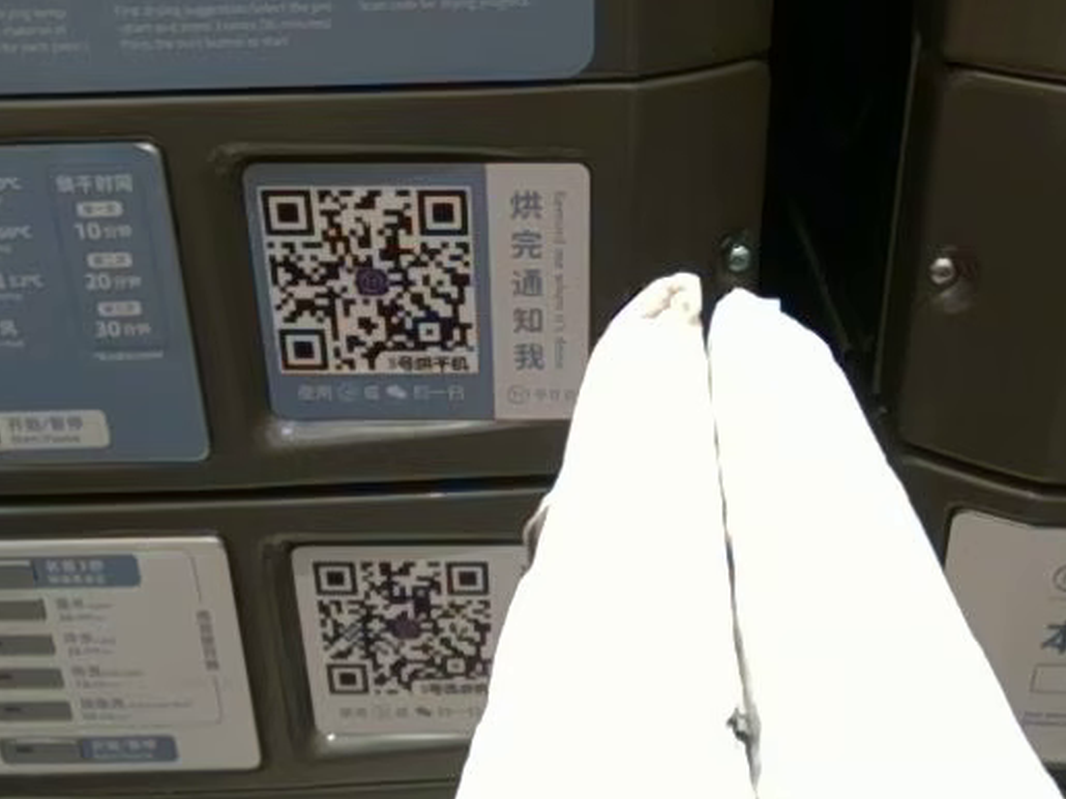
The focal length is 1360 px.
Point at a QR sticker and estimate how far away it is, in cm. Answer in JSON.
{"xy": [373, 247], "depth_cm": 40.6}
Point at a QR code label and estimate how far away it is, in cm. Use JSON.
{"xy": [400, 613], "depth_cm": 47.8}
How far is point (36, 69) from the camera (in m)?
0.368
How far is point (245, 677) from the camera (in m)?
0.484
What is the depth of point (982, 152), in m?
0.403
